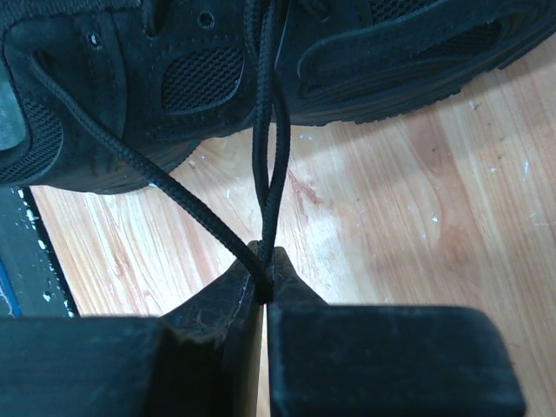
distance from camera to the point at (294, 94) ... 11.6 cm.
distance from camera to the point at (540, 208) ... 14.7 cm.
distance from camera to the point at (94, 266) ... 26.2 cm.
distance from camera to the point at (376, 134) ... 16.8 cm.
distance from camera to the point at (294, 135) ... 18.4 cm.
